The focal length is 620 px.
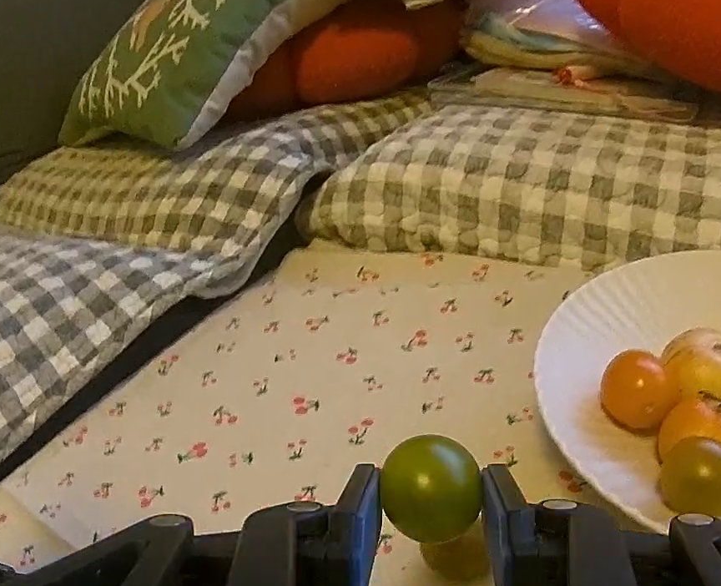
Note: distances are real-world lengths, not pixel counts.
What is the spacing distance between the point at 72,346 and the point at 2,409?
0.205 ft

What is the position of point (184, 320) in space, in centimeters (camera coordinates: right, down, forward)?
(-12.8, 1.8, 43.6)

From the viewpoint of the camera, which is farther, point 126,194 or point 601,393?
point 126,194

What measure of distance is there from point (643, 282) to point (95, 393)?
1.121ft

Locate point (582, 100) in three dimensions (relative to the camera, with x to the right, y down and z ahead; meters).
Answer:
(0.191, -0.173, 0.506)

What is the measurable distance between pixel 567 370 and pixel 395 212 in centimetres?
22.2

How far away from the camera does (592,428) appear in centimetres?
23.6

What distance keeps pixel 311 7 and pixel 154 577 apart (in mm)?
607

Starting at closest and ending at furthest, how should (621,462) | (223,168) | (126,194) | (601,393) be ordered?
1. (621,462)
2. (601,393)
3. (223,168)
4. (126,194)

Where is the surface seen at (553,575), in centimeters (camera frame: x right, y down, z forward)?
(3.1, 4.7, 9.1)

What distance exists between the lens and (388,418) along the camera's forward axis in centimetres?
31.5

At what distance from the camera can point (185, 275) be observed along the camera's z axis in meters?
0.41

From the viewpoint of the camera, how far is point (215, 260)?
1.448ft

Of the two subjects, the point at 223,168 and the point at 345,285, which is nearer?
the point at 345,285

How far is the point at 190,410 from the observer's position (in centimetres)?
35.2

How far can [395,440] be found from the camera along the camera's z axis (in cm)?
30.0

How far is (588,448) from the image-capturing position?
0.727 ft

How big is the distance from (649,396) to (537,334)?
0.408 ft

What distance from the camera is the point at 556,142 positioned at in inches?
16.96

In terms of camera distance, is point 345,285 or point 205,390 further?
point 345,285

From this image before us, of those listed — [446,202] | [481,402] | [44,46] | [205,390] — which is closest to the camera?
[481,402]

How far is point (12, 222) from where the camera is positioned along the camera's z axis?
0.69 meters

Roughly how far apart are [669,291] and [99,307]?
1.149 ft
